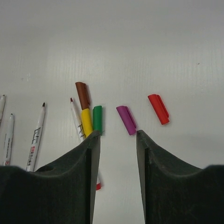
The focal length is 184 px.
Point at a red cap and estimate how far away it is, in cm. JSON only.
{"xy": [158, 108], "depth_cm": 23.4}
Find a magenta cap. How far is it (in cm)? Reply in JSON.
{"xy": [126, 119], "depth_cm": 24.3}
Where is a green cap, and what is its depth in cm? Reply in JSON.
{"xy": [97, 118], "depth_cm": 25.3}
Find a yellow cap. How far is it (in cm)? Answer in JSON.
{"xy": [86, 121], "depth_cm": 25.6}
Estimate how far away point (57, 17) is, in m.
0.294
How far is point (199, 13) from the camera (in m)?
0.240
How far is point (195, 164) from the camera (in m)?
0.225
